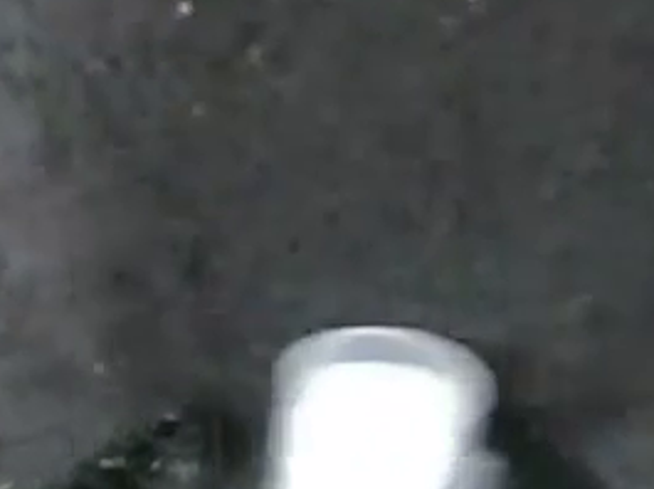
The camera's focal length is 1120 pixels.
[INFO] depth at pixel <359, 107>: 0.100 m
[INFO] pixel <420, 255> camera distance: 0.108 m
[INFO] pixel <364, 1> distance to camera: 0.095 m
[INFO] camera range to pixel <154, 67>: 0.097 m
[INFO] viewer distance to pixel <18, 100>: 0.098 m
[INFO] pixel <235, 201> depth from viewpoint: 0.104 m
[INFO] line length pixel <235, 201> to pixel <364, 1>: 0.022 m
[INFO] pixel <563, 233> range from camera: 0.107 m
